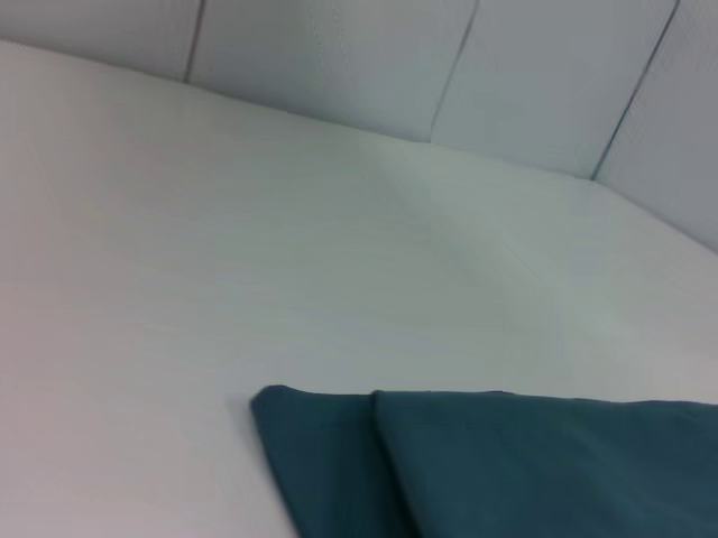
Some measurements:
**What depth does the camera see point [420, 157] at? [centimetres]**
roughly 104.3 cm

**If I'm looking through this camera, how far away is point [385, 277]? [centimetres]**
roughly 58.7 cm

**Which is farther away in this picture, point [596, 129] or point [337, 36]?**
point [596, 129]

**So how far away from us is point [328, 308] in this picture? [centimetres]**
roughly 49.8 cm

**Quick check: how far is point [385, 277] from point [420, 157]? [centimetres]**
roughly 49.7 cm

